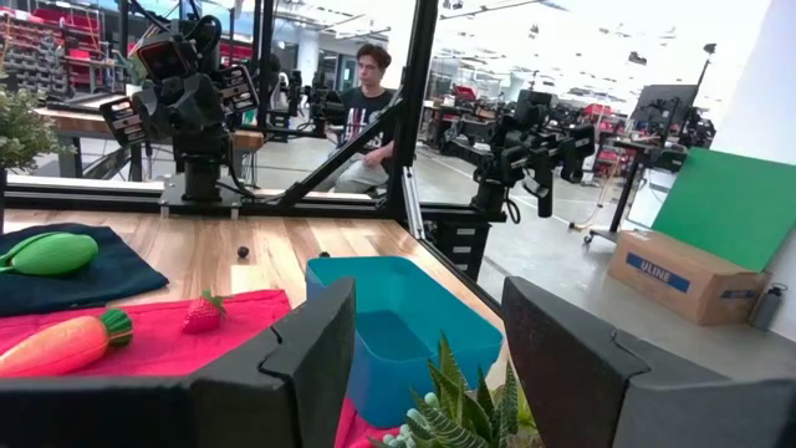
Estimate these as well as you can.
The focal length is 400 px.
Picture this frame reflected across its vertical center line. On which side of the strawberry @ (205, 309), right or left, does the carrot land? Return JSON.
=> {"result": "right"}
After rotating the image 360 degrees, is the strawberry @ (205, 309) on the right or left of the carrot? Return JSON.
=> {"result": "right"}
